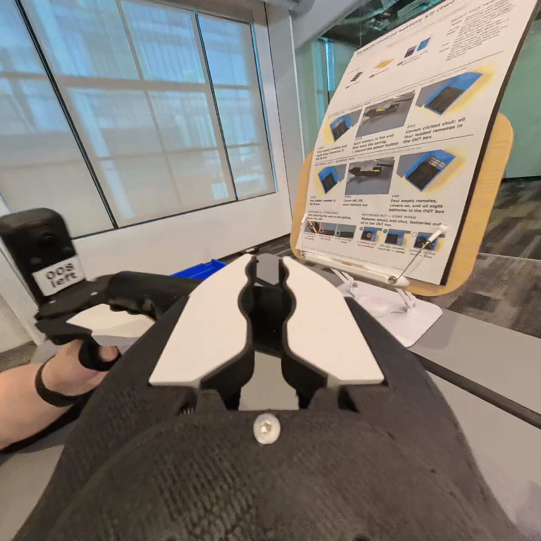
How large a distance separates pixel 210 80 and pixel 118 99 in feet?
3.625

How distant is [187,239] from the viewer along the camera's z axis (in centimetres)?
297.4

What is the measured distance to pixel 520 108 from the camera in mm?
4589

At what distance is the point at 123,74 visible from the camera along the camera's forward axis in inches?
90.92

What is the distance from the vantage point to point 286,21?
270.7cm

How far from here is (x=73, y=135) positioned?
2197 millimetres

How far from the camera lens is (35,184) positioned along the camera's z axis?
2.116 metres

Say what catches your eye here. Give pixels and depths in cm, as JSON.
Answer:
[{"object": "instruction board", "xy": [395, 164], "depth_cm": 34.6}]

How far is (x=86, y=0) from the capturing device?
2.048 meters

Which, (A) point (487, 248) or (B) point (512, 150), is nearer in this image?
(A) point (487, 248)

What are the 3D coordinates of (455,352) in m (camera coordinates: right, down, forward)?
(0.300, 0.133, 0.367)

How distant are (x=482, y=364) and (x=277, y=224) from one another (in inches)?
139.48

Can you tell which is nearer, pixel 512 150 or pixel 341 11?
pixel 341 11

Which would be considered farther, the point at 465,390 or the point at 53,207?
the point at 53,207

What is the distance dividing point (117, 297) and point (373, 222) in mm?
367

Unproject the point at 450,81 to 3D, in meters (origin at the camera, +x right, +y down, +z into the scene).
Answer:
(0.238, -0.250, 0.300)

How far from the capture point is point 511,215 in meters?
3.059

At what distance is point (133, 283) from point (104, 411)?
152 mm
